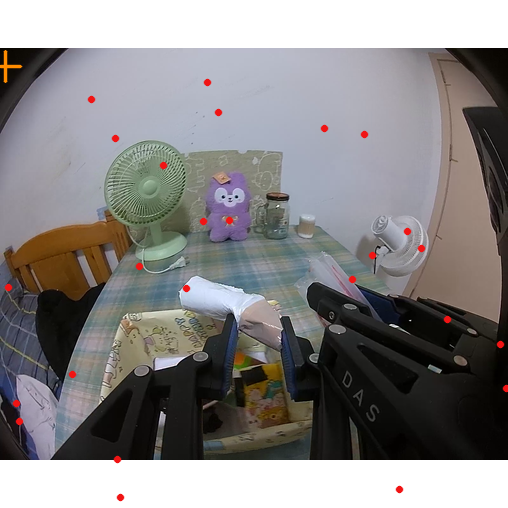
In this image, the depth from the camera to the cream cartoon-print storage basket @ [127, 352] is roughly 6.9 inches.
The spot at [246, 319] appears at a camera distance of 4.5 inches.
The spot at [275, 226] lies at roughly 24.0 inches from the camera.
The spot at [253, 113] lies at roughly 19.3 inches from the camera.
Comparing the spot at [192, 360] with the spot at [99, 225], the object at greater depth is the spot at [99, 225].
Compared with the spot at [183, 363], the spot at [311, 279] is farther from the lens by 2.7 inches.
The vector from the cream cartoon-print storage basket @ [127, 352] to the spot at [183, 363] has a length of 6.6 inches.
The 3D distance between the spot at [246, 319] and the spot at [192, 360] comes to 1.8 inches.
